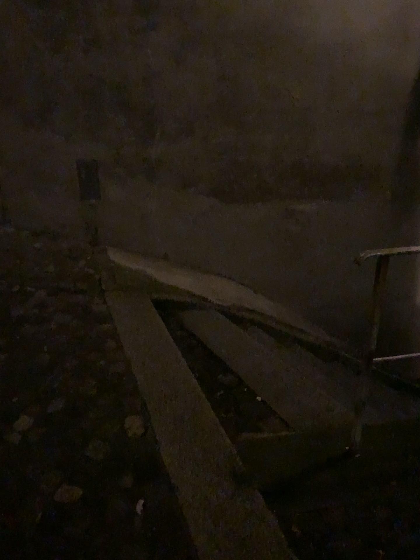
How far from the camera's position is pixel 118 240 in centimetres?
375

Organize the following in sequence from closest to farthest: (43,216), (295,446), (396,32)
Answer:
(295,446)
(396,32)
(43,216)

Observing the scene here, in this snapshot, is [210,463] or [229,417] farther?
[229,417]

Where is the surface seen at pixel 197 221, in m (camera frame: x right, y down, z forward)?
(-0.10, -0.42, 3.66)

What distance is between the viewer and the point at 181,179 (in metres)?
3.54

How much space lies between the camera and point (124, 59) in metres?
3.22

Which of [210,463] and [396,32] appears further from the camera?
[396,32]

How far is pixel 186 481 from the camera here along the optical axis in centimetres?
163

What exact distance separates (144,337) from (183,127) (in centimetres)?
162

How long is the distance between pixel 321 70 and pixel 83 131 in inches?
68.8

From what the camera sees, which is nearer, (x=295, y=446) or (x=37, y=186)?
(x=295, y=446)

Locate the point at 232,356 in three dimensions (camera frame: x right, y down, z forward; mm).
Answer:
(131, 475, 2670)

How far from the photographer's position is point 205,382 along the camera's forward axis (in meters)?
2.40

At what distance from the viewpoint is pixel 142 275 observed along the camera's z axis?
11.8 feet

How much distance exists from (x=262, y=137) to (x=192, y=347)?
1.63m

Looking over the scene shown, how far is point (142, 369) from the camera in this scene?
2279 millimetres

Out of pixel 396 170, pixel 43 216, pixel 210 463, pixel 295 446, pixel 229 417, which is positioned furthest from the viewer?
pixel 43 216

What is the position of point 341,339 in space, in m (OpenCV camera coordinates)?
(1.11, 0.55, 3.89)

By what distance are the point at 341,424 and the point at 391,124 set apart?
7.18 feet

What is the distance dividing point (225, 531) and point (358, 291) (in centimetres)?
272

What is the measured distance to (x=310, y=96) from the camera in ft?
10.5

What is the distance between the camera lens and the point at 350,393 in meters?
2.67

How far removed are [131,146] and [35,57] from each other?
2.90 ft
